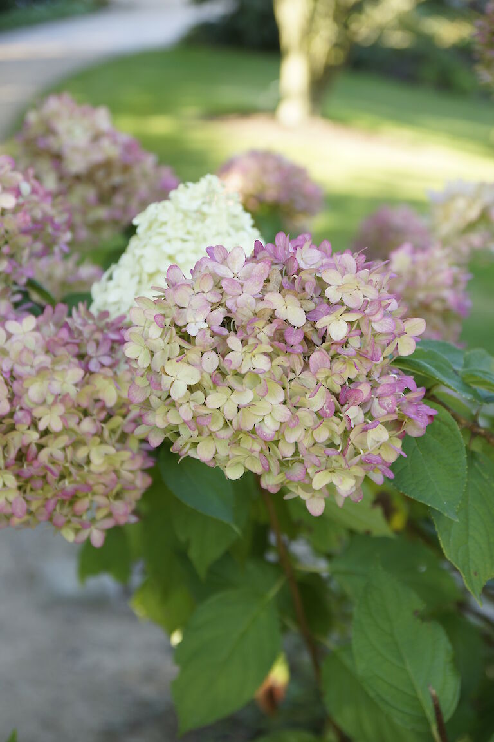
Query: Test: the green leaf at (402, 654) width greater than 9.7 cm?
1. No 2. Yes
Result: 1. No
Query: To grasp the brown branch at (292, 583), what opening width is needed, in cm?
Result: 0.5 cm.
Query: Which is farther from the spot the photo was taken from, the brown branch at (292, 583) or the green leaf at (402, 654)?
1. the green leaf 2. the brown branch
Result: 2. the brown branch
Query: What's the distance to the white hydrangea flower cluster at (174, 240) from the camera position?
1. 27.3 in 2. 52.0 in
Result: 1. 27.3 in
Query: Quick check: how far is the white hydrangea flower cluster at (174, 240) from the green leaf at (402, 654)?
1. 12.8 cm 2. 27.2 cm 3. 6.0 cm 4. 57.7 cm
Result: 2. 27.2 cm
